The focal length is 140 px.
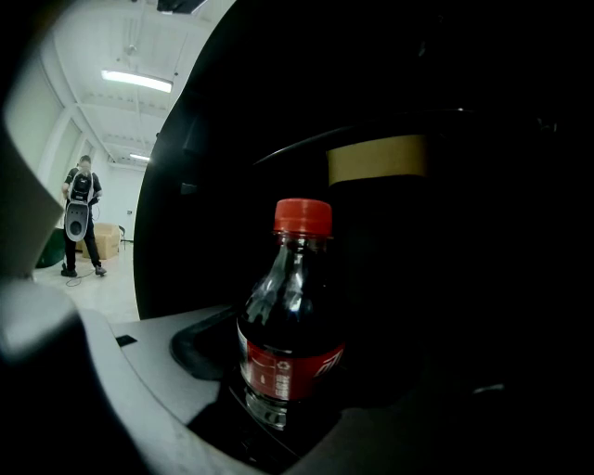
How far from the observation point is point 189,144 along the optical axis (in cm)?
14.3

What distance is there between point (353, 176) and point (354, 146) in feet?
0.09

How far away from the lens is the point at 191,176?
154 millimetres

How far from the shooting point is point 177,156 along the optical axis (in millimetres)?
135

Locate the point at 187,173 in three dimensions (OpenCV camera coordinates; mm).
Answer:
(-145, -81, 149)

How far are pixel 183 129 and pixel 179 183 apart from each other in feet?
0.25

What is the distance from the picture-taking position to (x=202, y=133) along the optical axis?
149 millimetres

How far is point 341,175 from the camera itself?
0.12 metres

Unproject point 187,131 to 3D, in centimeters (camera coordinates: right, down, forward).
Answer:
(-14.8, -14.1, 13.5)

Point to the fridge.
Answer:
(185,167)

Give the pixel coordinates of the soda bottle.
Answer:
[290, 325]

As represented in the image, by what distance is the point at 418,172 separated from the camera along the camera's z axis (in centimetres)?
7.4

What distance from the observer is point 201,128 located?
0.15 meters

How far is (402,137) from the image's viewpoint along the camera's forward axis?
77 millimetres

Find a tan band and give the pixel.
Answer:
[377, 157]
